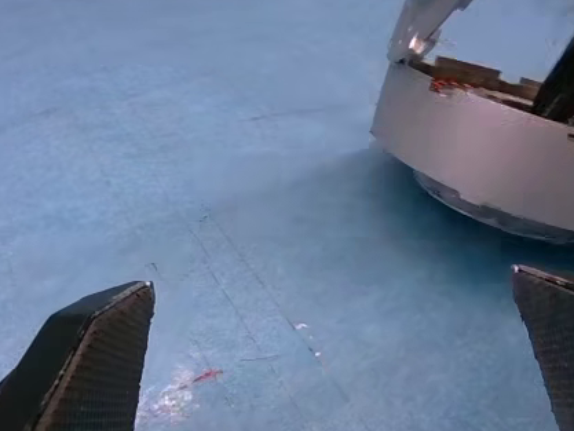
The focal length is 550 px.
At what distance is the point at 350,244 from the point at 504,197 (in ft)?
0.156

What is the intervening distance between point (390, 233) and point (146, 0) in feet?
0.711

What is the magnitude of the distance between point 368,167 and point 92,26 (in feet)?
0.561

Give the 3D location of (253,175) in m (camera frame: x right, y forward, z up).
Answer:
(-0.012, 0.189, 0.014)

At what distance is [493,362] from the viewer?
0.136 m

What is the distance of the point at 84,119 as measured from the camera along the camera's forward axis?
21.2 centimetres

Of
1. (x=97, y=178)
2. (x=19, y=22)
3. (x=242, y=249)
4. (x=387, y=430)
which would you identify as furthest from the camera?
(x=19, y=22)

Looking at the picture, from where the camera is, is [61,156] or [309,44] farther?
[309,44]

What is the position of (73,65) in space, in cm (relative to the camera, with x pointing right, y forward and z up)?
(-9.7, 24.4, 6.8)

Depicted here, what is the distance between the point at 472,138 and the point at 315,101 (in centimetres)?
10.1

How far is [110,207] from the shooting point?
17.4cm

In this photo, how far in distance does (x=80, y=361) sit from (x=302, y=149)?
0.142 meters

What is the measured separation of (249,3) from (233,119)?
0.405 feet

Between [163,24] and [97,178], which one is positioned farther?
[163,24]

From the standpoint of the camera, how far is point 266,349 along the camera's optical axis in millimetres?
137

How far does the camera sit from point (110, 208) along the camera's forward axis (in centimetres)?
17.4

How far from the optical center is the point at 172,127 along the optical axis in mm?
209

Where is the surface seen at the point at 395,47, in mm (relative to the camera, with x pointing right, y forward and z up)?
(32, 159, 49)

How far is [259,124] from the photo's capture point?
0.213 m

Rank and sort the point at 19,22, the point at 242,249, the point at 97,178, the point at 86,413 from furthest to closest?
the point at 19,22 → the point at 97,178 → the point at 242,249 → the point at 86,413

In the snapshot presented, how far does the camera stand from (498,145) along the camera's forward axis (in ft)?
0.446

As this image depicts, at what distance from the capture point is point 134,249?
0.529ft

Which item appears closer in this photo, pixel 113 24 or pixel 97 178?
pixel 97 178
